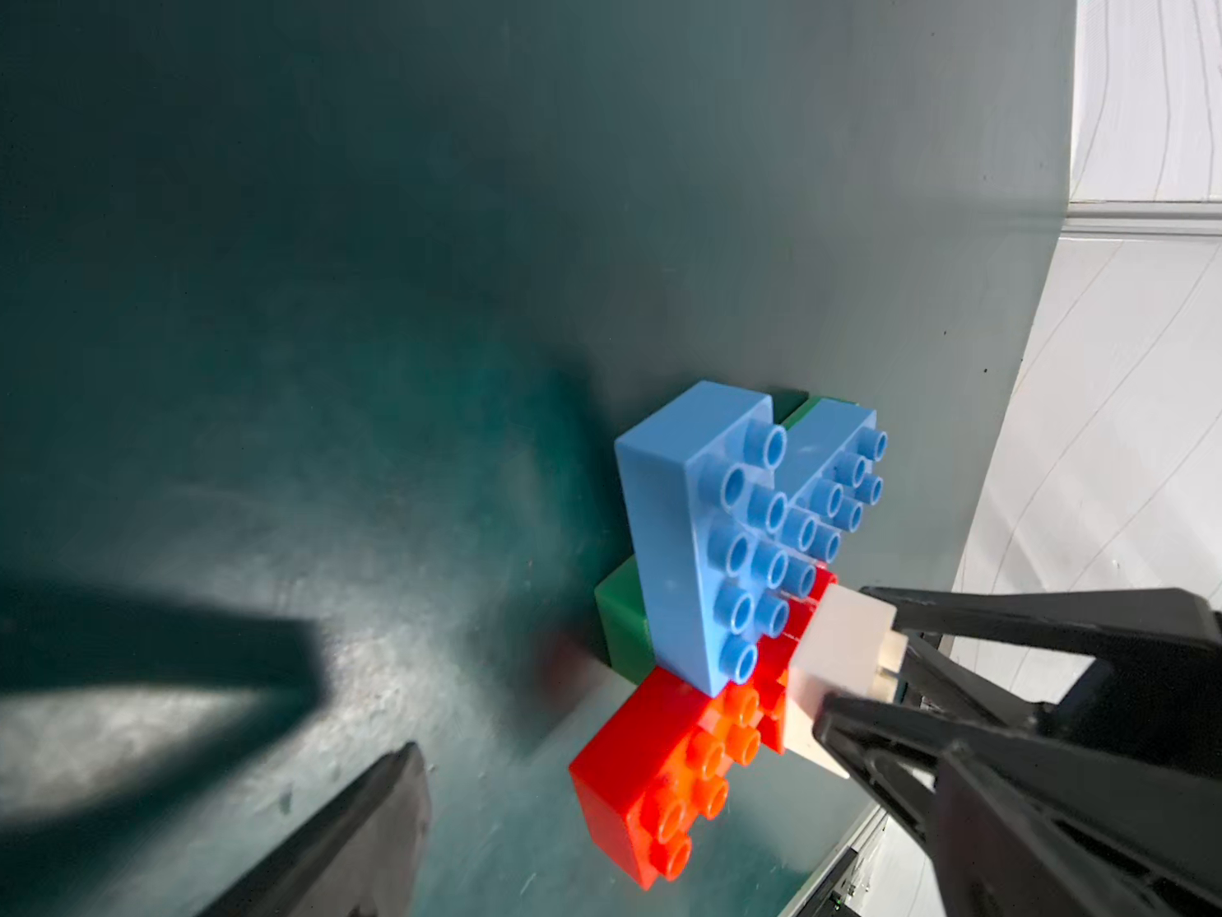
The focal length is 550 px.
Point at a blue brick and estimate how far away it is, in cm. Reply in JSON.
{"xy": [697, 458], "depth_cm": 10.4}
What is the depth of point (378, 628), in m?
0.101
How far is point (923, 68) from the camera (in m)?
0.230
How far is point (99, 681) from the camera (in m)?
0.072
